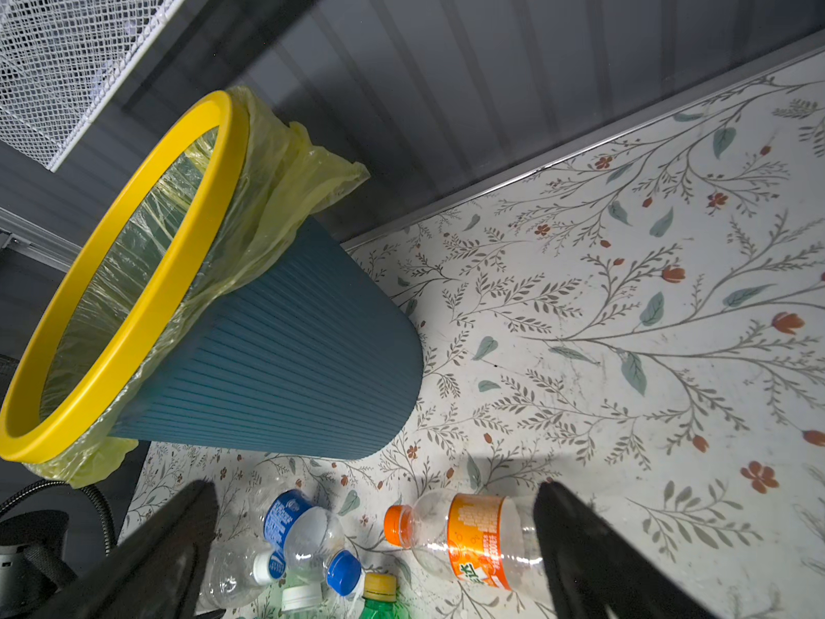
Q: To crop away whatever lies beyond the orange-labelled bottle near (471, 538), on the side opposite the white cap near (302, 596), which edge of the image would you trim, right or left?
A: Right
Q: If the wrist rolled 180 degrees so the camera is upside down, would the blue cap near (344, 568) show up to the right or left of the orange-labelled bottle near (471, 538)?
A: Right
